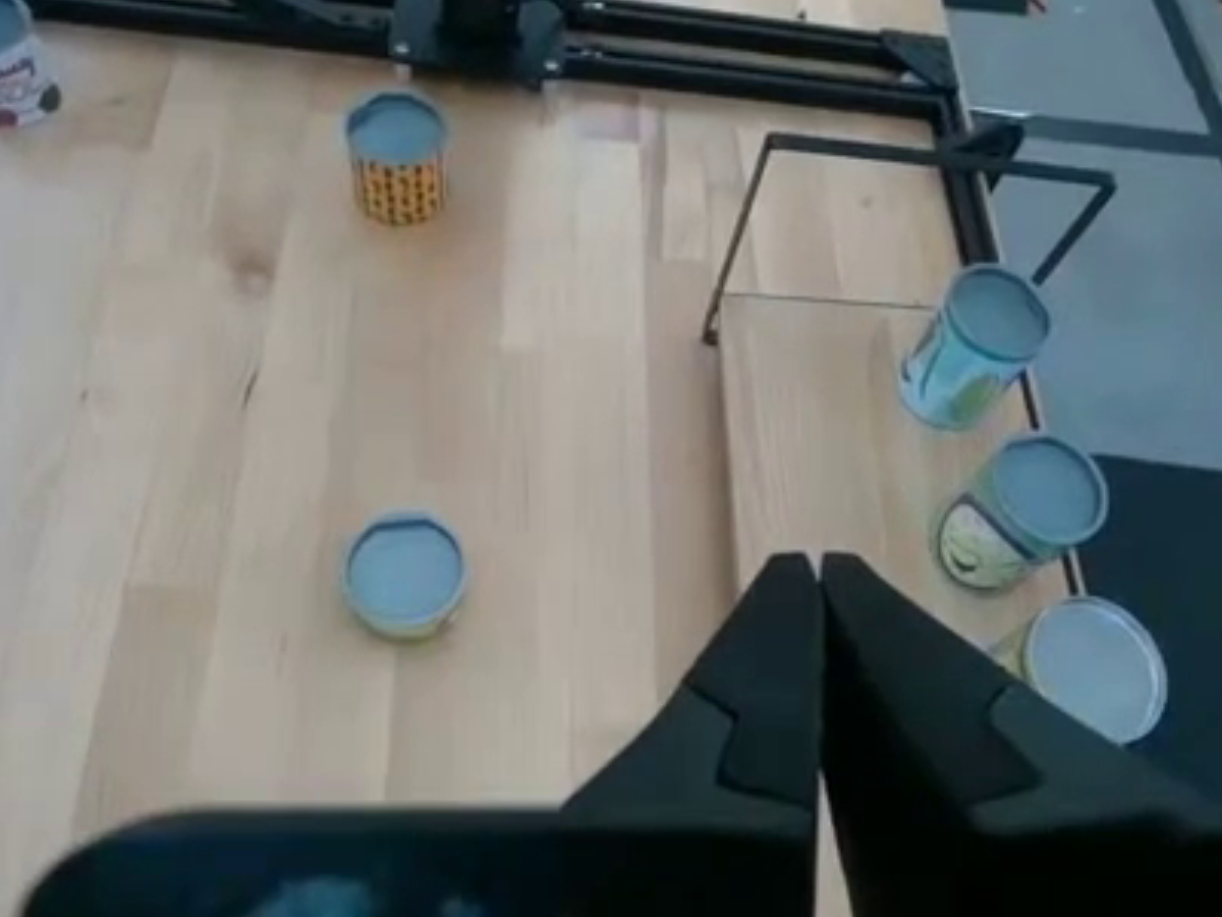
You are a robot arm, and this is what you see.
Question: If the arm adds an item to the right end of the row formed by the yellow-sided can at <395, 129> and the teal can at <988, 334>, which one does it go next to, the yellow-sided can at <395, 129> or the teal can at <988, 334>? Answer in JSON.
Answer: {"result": "the teal can"}

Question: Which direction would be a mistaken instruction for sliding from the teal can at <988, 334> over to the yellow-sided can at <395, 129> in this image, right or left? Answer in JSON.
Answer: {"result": "right"}

